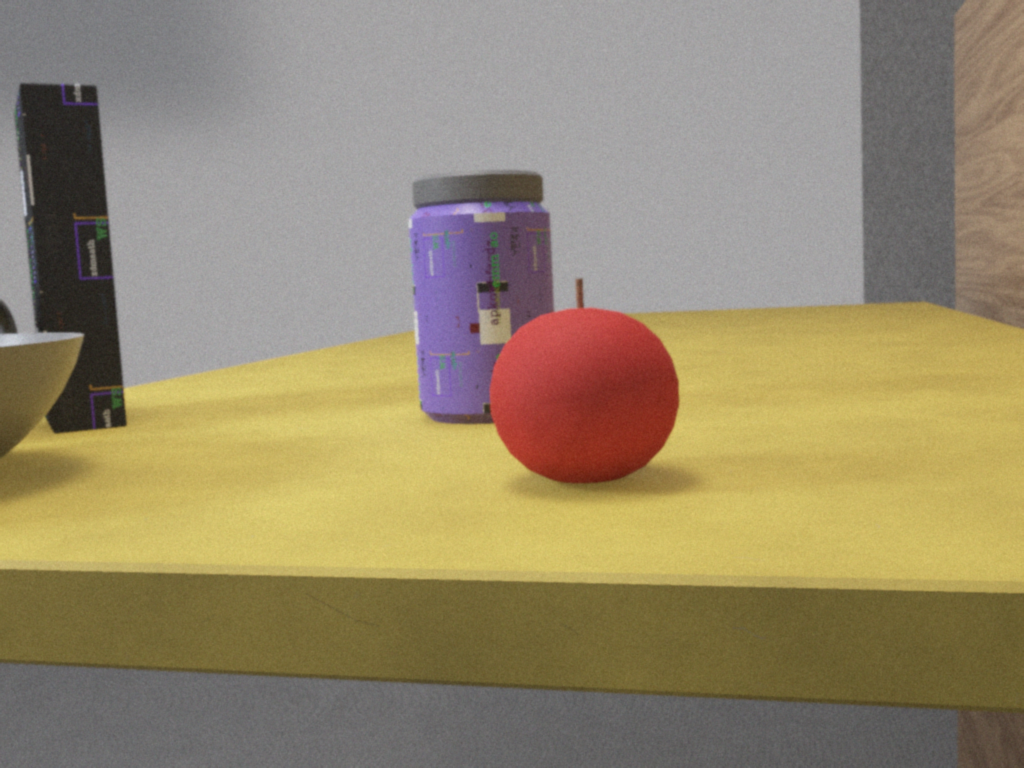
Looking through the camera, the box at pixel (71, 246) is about fifty-five centimetres away.
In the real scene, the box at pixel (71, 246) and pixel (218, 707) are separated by one hundred ninety-six centimetres, point to point.
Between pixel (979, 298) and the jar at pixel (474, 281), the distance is one hundred six centimetres.
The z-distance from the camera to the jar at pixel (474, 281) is fifty centimetres.
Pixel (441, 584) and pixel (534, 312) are twenty-six centimetres apart.
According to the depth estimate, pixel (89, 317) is fifty-five centimetres from the camera.
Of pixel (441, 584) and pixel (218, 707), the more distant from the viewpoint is pixel (218, 707).
